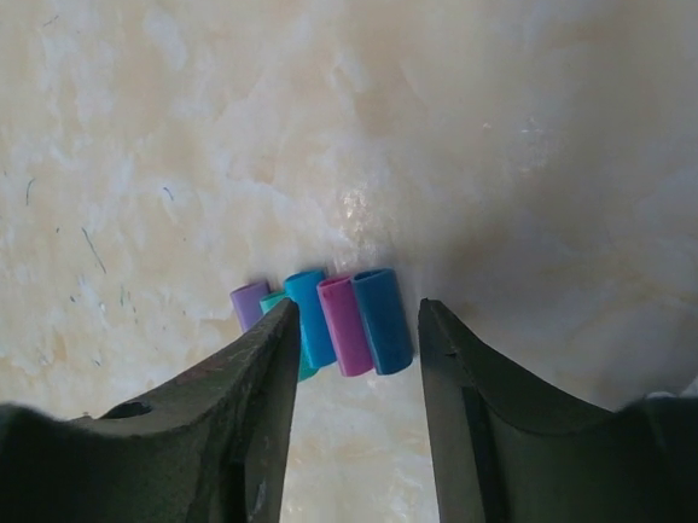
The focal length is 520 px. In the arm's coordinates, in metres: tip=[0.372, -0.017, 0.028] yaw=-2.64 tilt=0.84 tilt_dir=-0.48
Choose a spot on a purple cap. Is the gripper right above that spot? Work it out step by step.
Purple cap: pixel (339, 306)
Where the gripper would land: (373, 303)
Gap right in the picture ≈ -0.010 m
Gap up in the picture ≈ -0.001 m
Picture right, in the arm's axes = (cos(yaw), sin(yaw)) = (cos(-2.64), sin(-2.64)) = (-0.877, -0.481)
Picture up, in the arm's axes = (-sin(yaw), cos(yaw)) = (0.481, -0.877)
Move = gap right * picture right + gap up * picture up = -0.010 * (-0.877, -0.481) + (-0.001) * (0.481, -0.877) = (0.008, 0.006) m
Target = tip + move = (0.372, -0.017) + (0.008, 0.006) = (0.380, -0.011) m
Distance to move = sqrt(0.008^2 + 0.006^2) = 0.010 m
Lined up (within 0.02 m)? 0.010 < 0.02, so yes
